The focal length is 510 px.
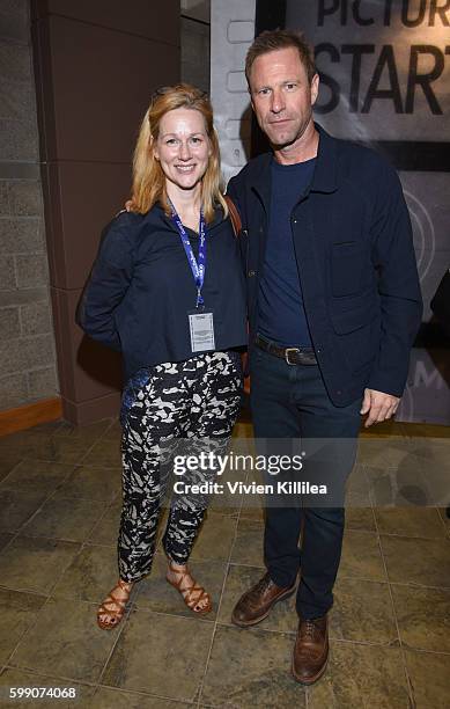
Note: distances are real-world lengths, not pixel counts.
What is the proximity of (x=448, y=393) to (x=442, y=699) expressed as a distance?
216 cm

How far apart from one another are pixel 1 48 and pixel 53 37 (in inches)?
14.6

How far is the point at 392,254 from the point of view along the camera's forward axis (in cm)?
169

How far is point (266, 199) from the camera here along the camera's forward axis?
70.4 inches

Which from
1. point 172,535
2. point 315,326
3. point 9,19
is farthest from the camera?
point 9,19

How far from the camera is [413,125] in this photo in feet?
10.4

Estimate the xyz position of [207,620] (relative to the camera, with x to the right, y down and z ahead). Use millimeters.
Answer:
(-73, 1121, 2164)

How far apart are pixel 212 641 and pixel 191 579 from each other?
0.29m

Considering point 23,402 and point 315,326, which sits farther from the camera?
point 23,402

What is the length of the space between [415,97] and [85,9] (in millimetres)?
2133

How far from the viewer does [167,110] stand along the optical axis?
167 cm

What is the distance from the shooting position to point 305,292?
1697mm

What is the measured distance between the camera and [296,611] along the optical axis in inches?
83.4

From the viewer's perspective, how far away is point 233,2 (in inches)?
113

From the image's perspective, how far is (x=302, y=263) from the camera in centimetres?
169

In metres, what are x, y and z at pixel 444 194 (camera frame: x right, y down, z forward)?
(1.40, -1.02, 3.25)

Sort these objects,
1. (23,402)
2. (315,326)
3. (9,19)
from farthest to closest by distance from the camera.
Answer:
(23,402)
(9,19)
(315,326)

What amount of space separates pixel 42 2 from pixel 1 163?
3.26ft

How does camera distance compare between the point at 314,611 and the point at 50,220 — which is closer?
the point at 314,611

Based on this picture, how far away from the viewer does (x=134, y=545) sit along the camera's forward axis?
209cm

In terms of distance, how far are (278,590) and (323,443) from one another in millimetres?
832

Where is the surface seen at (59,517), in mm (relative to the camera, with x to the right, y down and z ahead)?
(-910, 894, 2818)

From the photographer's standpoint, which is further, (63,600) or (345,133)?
(345,133)
